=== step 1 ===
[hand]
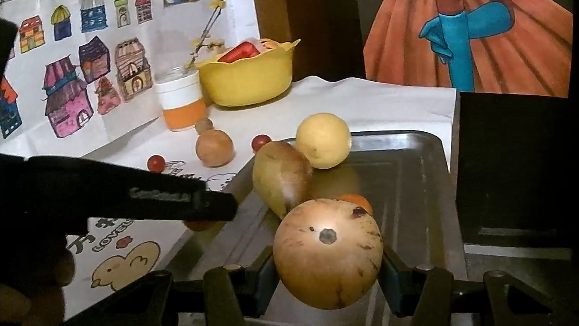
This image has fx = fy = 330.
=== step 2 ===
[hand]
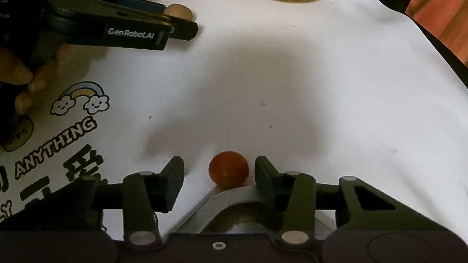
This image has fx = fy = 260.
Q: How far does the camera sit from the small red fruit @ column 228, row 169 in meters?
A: approx. 0.158 m
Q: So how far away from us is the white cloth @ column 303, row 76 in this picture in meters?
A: approx. 0.229 m
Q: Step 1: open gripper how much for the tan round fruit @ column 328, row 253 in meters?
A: approx. 0.042 m
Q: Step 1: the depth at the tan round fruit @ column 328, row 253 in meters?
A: approx. 0.115 m
